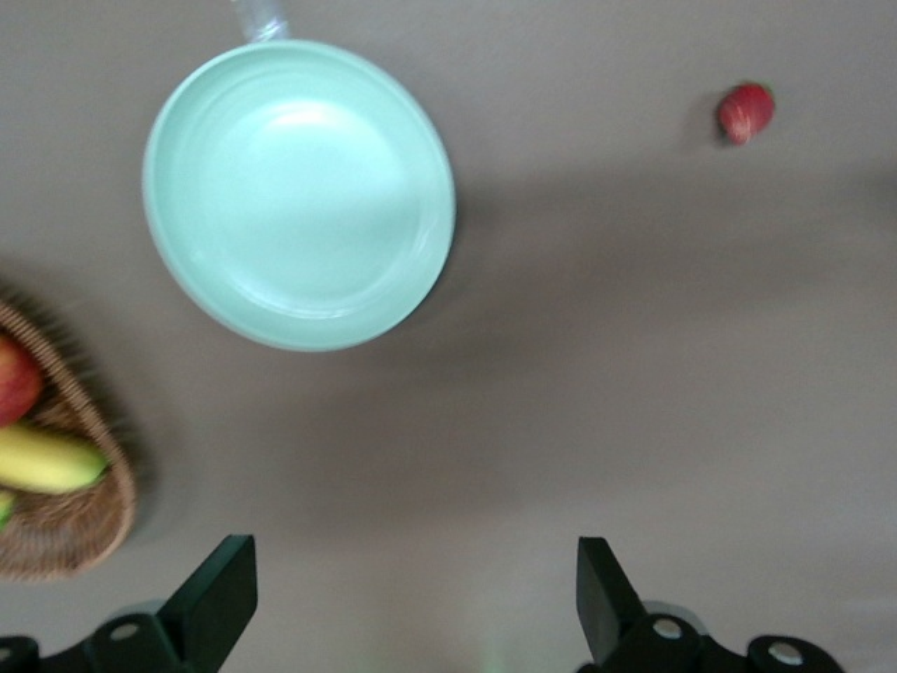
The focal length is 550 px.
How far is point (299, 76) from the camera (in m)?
0.336
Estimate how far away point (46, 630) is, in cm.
53.3
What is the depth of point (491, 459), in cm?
46.4
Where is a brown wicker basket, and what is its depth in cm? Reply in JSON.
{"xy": [70, 519], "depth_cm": 46.8}
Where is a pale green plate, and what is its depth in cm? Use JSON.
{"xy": [300, 192], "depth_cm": 36.8}
